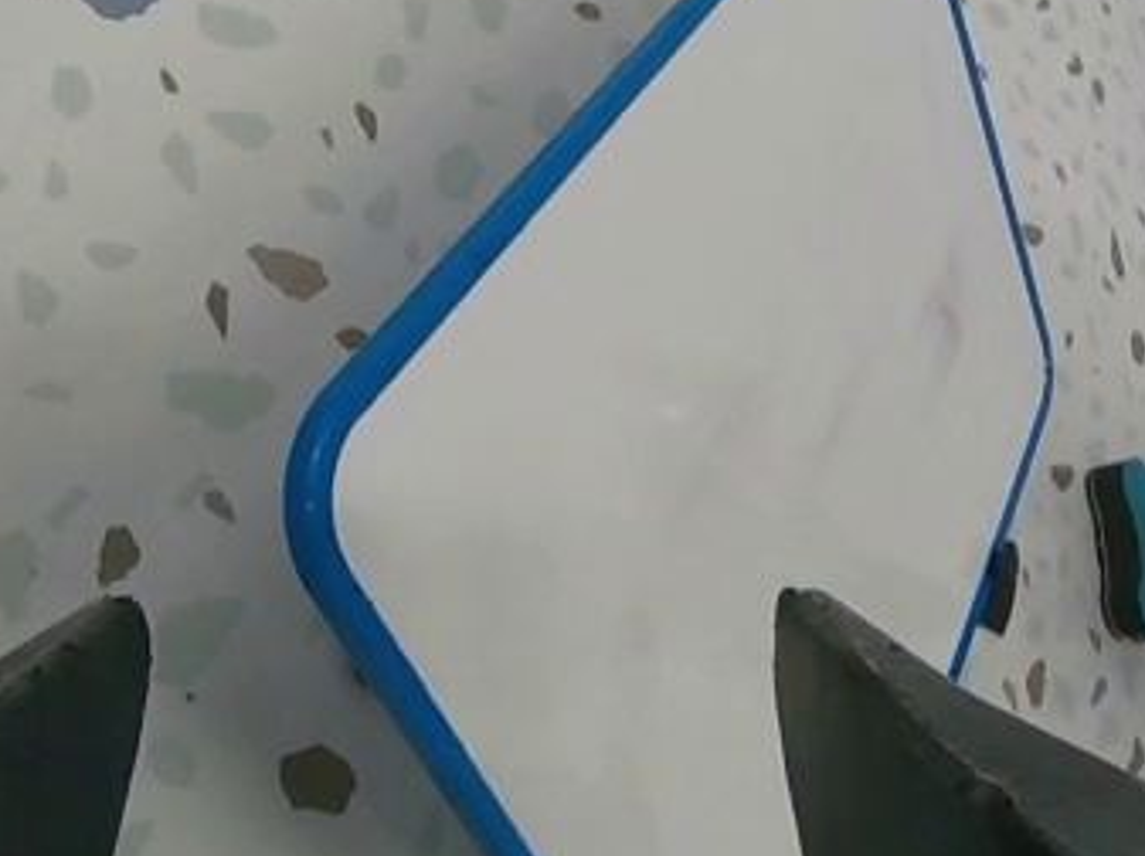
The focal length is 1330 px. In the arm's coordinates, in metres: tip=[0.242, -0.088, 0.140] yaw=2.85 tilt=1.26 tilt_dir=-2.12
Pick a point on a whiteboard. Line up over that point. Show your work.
Whiteboard: at (728, 365)
Spot straight below the gripper: (32, 702)
Error right in the image ≈ 0.104 m
Error up in the image ≈ 0.068 m
Image right, in the arm's axes = (cos(yaw), sin(yaw)) = (cos(2.85), sin(2.85)) = (-0.958, 0.287)
Image up, in the arm's axes = (-sin(yaw), cos(yaw)) = (-0.287, -0.958)
Move = error right * image right + error up * image up = 0.104 * (-0.958, 0.287) + 0.068 * (-0.287, -0.958) = (-0.119, -0.035) m
Goal = tip + move = (0.242, -0.088) + (-0.119, -0.035) = (0.123, -0.123) m
Length of the move = sqrt((-0.119)^2 + (-0.035)^2) = 0.124 m
Lined up before moving (within 0.02 m)? 0.124 >= 0.02, so no
